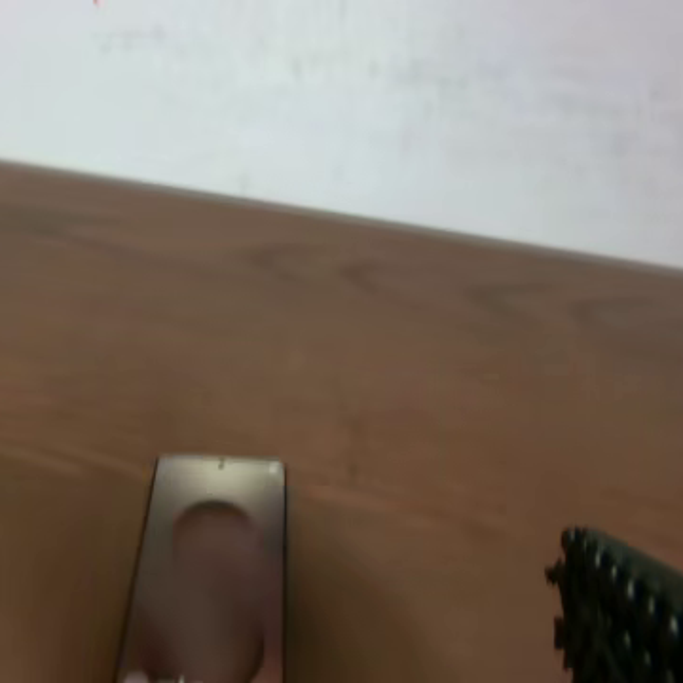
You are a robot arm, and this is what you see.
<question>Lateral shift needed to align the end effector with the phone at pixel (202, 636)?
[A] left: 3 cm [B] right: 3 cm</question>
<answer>A</answer>
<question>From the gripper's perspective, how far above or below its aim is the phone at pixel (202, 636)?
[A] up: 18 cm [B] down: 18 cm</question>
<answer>B</answer>
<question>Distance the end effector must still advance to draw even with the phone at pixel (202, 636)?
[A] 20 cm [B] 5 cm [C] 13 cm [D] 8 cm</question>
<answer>C</answer>
